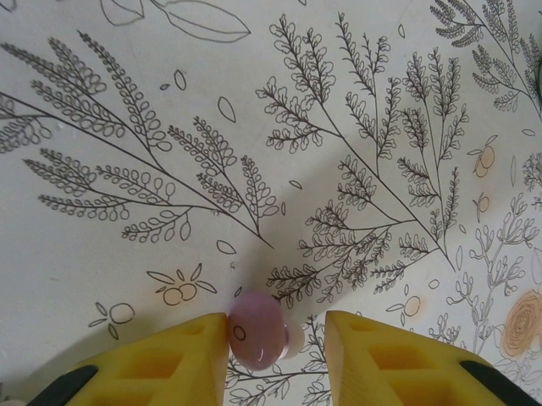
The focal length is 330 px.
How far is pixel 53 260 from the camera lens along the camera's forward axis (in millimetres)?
74

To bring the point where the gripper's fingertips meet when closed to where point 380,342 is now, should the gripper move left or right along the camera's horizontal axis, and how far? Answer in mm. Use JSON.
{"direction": "right", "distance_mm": 22}

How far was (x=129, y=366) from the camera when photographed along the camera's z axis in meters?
0.066

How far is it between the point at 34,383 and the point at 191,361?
0.043 m

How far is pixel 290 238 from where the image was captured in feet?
0.332

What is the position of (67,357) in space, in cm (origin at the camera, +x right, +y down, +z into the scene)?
(-5.0, 3.7, 7.9)

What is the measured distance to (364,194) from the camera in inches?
4.37

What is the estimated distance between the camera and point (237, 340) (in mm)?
88

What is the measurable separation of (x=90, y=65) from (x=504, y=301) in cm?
20.1

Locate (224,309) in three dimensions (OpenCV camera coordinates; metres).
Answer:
(-0.014, 0.031, 0.096)

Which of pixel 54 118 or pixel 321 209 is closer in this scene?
pixel 54 118

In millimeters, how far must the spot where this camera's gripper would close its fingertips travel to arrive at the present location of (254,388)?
29

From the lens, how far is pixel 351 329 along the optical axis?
0.078 meters

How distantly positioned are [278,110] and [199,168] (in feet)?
0.089

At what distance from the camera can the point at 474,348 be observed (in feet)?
0.535

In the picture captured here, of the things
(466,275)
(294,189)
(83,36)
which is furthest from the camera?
(466,275)

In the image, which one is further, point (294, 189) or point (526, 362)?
point (526, 362)

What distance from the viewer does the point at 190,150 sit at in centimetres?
8.3

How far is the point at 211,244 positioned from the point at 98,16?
5.8 centimetres

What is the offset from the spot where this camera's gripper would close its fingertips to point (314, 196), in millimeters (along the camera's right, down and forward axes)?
(11, -37, 9)

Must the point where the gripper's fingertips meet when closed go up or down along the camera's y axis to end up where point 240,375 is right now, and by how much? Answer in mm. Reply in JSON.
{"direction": "down", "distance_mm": 18}

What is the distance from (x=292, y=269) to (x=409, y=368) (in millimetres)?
43

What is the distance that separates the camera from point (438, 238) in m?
0.133

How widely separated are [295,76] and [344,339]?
0.069 metres

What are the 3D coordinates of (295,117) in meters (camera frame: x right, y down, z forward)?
(0.006, -0.024, 0.094)

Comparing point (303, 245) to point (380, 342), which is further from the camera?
point (303, 245)

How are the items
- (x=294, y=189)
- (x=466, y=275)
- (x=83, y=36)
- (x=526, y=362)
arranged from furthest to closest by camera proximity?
(x=526, y=362)
(x=466, y=275)
(x=294, y=189)
(x=83, y=36)
